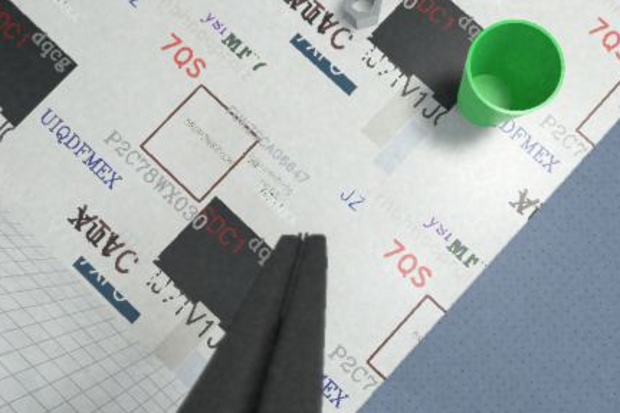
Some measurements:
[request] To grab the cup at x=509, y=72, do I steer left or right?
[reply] Right.
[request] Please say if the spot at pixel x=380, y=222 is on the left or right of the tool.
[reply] Easy: right.
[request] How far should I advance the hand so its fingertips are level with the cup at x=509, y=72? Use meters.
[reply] 0.325m or so.
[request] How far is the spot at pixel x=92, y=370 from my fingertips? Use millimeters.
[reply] Close to 313mm.
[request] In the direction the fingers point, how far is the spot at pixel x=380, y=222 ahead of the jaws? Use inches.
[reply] Around 10.6in forward.
